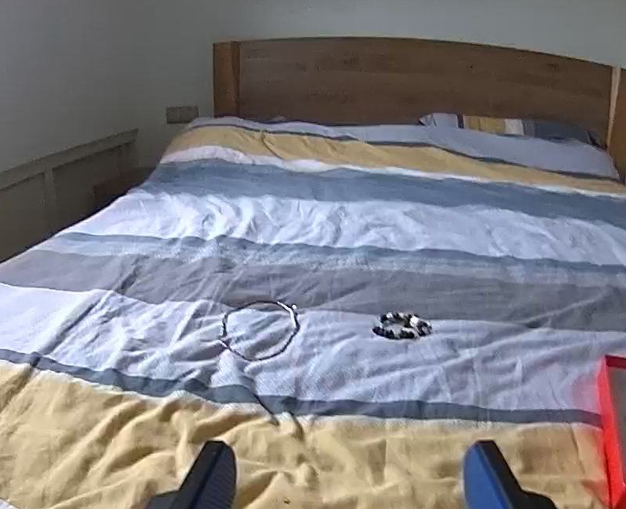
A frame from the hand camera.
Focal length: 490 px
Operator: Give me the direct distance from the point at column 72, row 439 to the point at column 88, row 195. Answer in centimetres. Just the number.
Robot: 178.0
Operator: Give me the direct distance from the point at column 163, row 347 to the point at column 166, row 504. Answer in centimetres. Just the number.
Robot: 49.6
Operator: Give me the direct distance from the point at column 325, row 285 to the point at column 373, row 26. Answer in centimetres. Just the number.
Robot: 159.3
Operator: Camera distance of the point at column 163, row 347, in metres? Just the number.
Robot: 0.552
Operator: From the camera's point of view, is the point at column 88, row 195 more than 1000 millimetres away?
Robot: yes
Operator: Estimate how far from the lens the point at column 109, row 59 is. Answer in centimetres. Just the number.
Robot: 196.3
